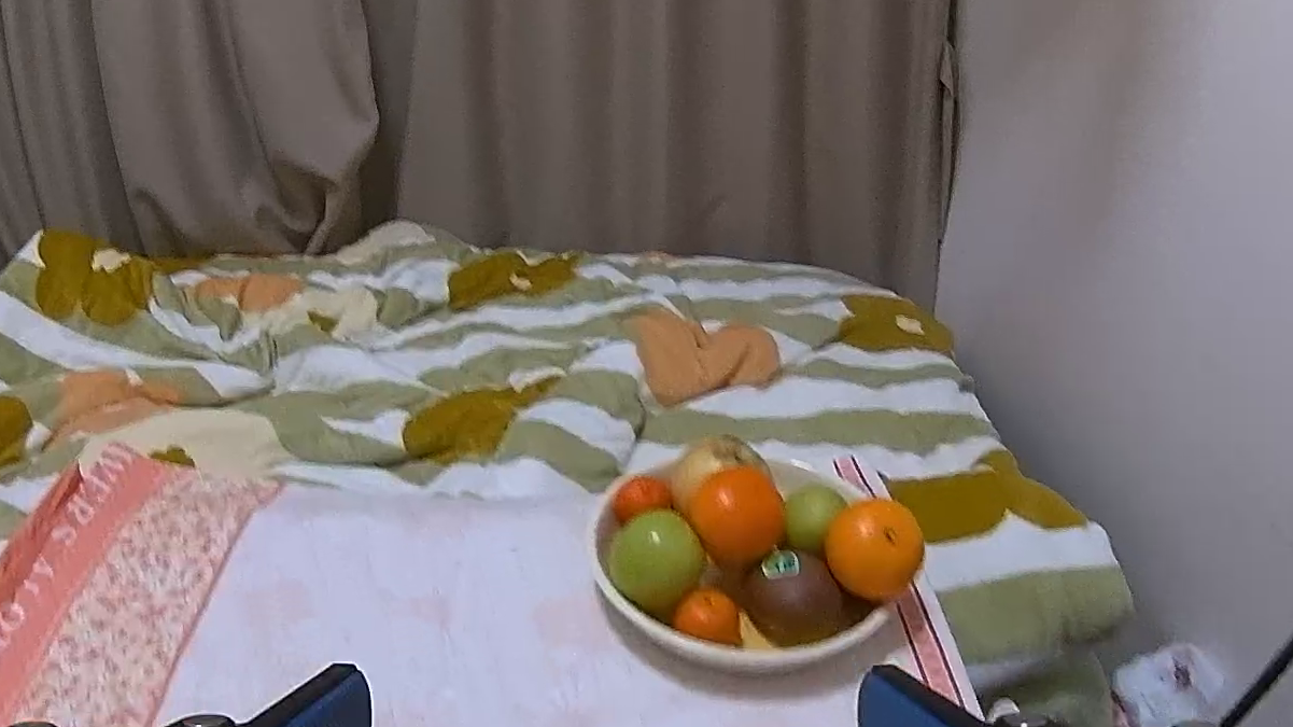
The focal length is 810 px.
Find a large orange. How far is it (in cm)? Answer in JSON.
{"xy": [739, 517], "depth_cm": 45.4}
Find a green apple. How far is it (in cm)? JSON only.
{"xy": [655, 560], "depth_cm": 44.4}
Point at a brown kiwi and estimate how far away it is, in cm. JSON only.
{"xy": [792, 600], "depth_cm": 44.2}
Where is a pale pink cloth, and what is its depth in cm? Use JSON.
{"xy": [491, 662], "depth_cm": 45.4}
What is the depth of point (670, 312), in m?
1.184
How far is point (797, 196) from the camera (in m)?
1.565
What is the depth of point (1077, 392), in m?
1.017
